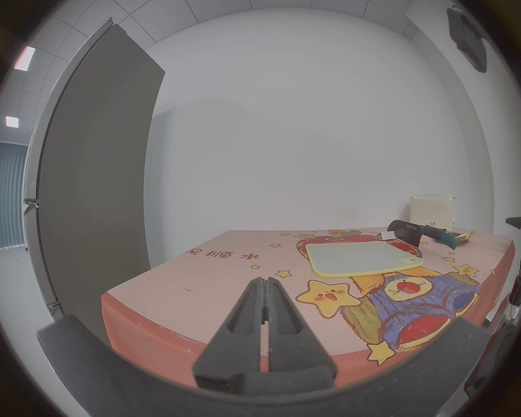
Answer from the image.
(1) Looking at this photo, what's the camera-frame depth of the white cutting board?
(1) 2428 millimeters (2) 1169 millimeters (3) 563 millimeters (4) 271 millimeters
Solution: 4
